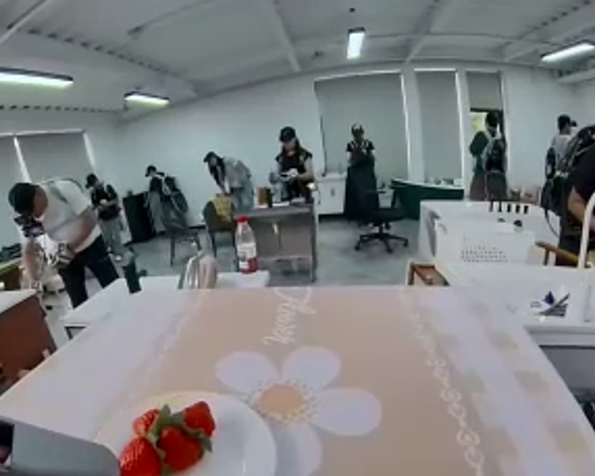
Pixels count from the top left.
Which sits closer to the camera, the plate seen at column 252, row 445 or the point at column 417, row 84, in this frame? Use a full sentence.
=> Looking at the plate seen at column 252, row 445 and the point at column 417, row 84, the camera sits closer to the plate seen at column 252, row 445.
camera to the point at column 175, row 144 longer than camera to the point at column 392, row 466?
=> Yes
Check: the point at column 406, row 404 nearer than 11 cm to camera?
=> No
